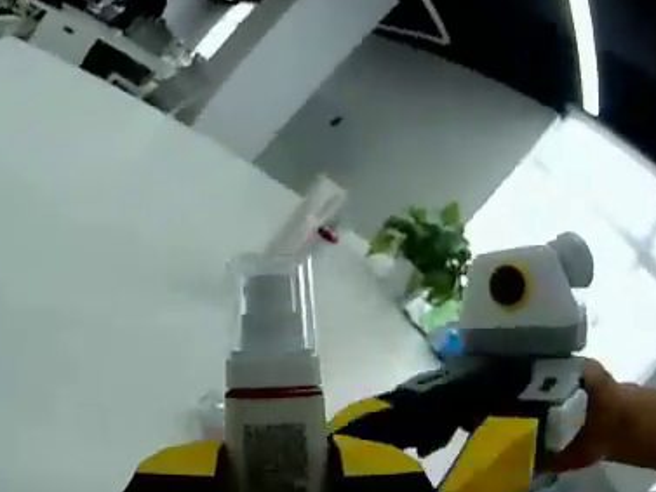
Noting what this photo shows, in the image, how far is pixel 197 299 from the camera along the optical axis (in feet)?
1.27

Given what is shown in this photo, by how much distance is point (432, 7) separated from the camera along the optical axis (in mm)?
2707

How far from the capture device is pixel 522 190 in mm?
2502

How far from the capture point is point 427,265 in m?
1.22

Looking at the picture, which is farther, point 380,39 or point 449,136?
point 380,39

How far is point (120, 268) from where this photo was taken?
0.32m

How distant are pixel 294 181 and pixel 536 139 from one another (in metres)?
2.28

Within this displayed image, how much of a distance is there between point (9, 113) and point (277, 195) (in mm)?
893

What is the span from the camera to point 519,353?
0.18 meters

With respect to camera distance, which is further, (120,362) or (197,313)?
(197,313)

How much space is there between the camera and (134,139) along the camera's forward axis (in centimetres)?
64.7

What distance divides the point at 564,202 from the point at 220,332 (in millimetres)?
2722

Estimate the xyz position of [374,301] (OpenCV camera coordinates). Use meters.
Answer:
(0.129, 0.149, 0.990)

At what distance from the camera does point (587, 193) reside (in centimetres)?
222.2

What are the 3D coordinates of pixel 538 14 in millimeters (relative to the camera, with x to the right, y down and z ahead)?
(1714, -1834, 2134)

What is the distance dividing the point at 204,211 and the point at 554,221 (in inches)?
99.20

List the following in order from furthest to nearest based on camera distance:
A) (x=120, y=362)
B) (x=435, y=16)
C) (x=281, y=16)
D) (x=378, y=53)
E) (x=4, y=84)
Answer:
(x=378, y=53)
(x=435, y=16)
(x=281, y=16)
(x=4, y=84)
(x=120, y=362)

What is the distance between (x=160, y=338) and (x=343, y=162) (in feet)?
10.55

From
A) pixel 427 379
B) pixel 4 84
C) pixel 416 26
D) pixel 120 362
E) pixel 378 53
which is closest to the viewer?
pixel 427 379

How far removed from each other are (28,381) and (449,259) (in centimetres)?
123.4

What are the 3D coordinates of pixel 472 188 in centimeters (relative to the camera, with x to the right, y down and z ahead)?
(113.1, -45.6, 271.0)

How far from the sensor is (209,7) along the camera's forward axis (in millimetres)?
4836

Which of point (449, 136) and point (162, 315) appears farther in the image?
point (449, 136)
